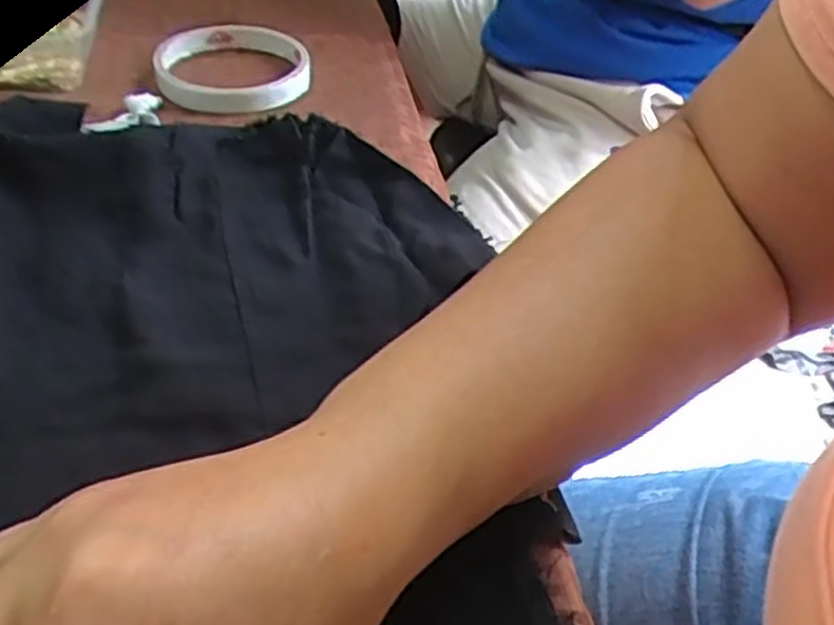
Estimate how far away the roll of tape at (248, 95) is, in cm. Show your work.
Opposite edges: (153, 69), (311, 69)
Actual size ≈ 8.9 cm
Size in the image = 311 - 153 = 158 px
Focal length ≈ 800 px
Depth = focal length · actual size / size in the image = 800 · 8.9 / 158 = 45.1 cm
